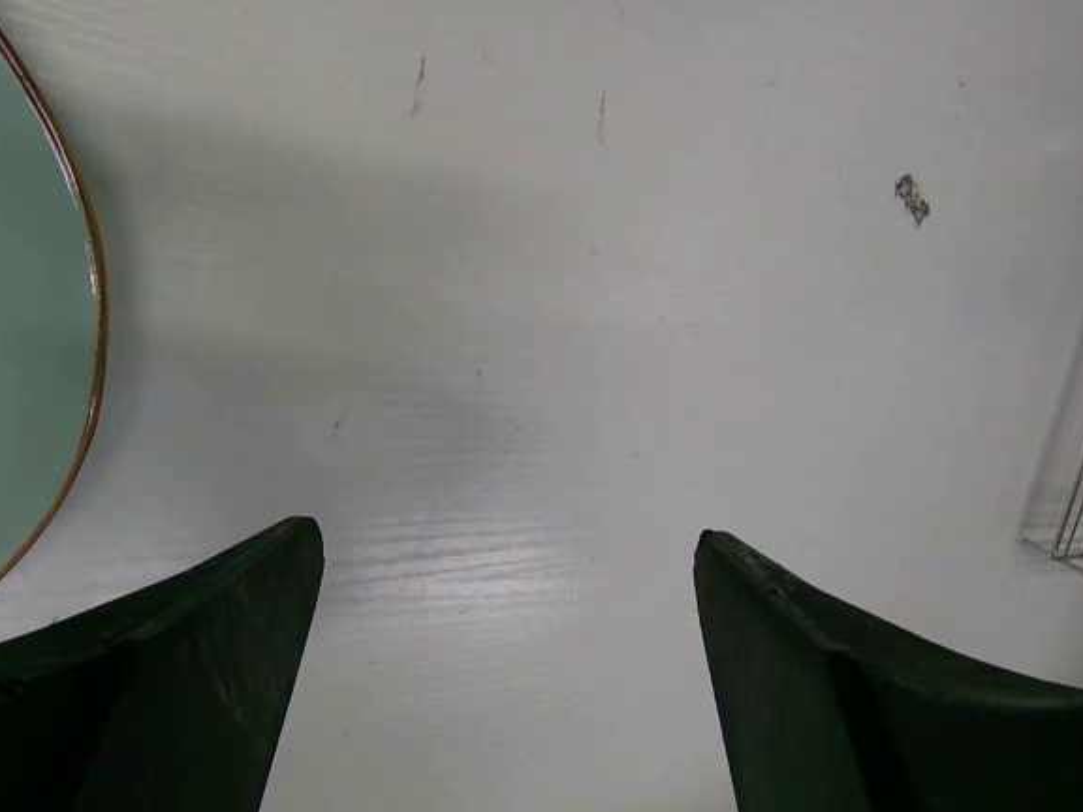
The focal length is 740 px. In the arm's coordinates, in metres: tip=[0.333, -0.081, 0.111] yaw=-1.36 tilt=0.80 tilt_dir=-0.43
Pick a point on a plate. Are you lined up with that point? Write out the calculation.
Plate: pixel (17, 264)
Where the gripper would land if it went straight down: (353, 438)
Error right in the image ≈ -0.079 m
Error up in the image ≈ 0.054 m
Image right, in the arm's axes = (cos(yaw), sin(yaw)) = (cos(-1.36), sin(-1.36)) = (0.209, -0.978)
Image up, in the arm's axes = (-sin(yaw), cos(yaw)) = (0.978, 0.209)
Move = error right · image right + error up · image up = -0.079 · (0.209, -0.978) + 0.054 · (0.978, 0.209) = (0.036, 0.089) m
Goal = tip + move = (0.333, -0.081) + (0.036, 0.089) = (0.369, 0.008) m
Distance to move = √(0.036² + 0.089²) = 0.096 m
Lined up (within 0.02 m)? 0.096 ≥ 0.02, so no
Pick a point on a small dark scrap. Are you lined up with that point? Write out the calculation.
Small dark scrap: pixel (907, 192)
Where the gripper would land if it went straight down: (353, 438)
Error right in the image ≈ 0.257 m
Error up in the image ≈ 0.083 m
Image right, in the arm's axes = (cos(yaw), sin(yaw)) = (cos(-1.36), sin(-1.36)) = (0.209, -0.978)
Image up, in the arm's axes = (-sin(yaw), cos(yaw)) = (0.978, 0.209)
Move = error right · image right + error up · image up = 0.257 · (0.209, -0.978) + 0.083 · (0.978, 0.209) = (0.135, -0.234) m
Goal = tip + move = (0.333, -0.081) + (0.135, -0.234) = (0.468, -0.315) m
Distance to move = √(0.135² + (-0.234)²) = 0.270 m
Lined up (within 0.02 m)? 0.270 ≥ 0.02, so no
